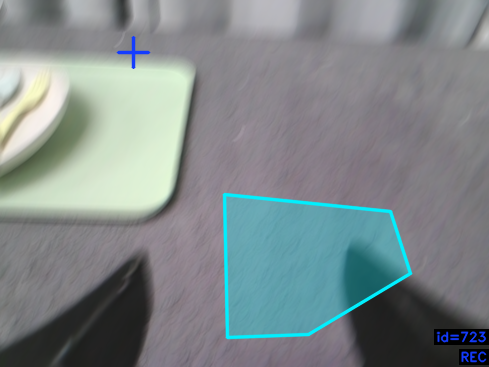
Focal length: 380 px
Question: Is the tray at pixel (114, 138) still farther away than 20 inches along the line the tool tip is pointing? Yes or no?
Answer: No.

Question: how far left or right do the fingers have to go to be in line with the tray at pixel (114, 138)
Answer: Left: 6.1 inches.

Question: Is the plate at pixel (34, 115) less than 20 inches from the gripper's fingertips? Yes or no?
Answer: Yes.

